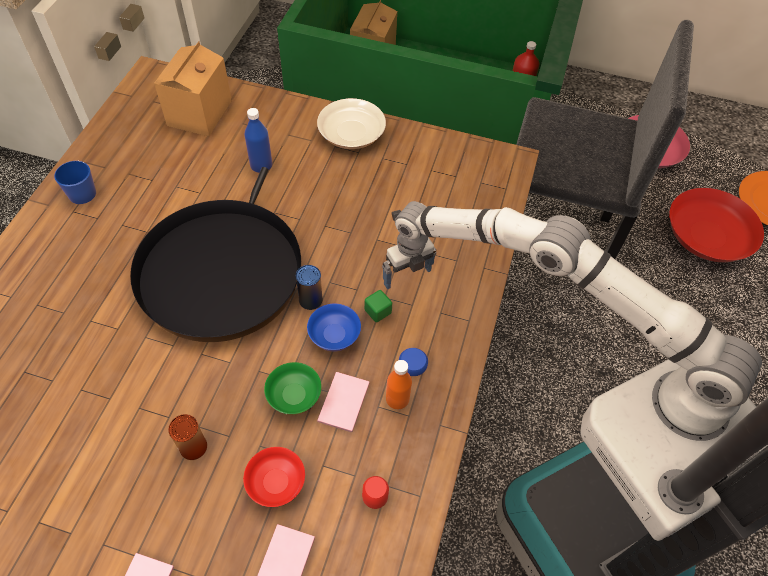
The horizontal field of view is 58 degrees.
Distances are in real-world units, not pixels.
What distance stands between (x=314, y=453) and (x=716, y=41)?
2.912 metres

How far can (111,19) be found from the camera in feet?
9.484

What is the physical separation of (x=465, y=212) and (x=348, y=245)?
23.35 inches

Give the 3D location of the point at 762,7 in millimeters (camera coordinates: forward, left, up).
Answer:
(3168, -1718, 1273)

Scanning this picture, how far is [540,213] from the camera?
312.8 centimetres

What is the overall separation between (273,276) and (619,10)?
95.43 inches

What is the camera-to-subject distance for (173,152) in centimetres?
220.0

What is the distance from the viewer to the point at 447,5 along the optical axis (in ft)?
11.367

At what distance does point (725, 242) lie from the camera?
306.1cm

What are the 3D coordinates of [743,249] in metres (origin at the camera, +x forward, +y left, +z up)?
(3.015, -1.553, 0.166)

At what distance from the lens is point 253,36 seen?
147.65 inches

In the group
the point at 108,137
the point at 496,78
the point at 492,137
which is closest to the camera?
the point at 108,137

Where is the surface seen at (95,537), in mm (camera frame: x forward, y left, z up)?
(1549, 640, -554)

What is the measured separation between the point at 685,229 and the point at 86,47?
2.632m

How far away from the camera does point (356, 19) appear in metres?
3.445

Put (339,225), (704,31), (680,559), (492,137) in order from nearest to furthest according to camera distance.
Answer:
(680,559)
(339,225)
(492,137)
(704,31)

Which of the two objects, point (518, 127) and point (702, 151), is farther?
point (702, 151)

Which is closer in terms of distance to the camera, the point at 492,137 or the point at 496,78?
the point at 496,78

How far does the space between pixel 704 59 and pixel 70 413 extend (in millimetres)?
3262

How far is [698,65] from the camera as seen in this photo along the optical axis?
11.438ft

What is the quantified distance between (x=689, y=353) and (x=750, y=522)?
0.367 m

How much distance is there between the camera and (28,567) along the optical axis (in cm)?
151.0
